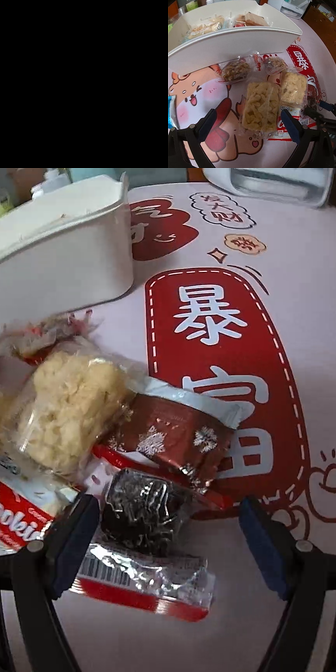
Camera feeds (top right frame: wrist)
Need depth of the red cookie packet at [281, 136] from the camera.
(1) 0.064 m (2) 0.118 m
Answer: 2
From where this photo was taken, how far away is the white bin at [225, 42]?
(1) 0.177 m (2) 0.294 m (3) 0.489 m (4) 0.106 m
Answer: 4
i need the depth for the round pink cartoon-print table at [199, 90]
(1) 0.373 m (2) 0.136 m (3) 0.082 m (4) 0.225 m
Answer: 2
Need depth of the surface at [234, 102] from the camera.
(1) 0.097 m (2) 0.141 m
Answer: 2
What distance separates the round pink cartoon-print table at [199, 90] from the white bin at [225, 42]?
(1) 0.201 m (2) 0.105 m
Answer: 2
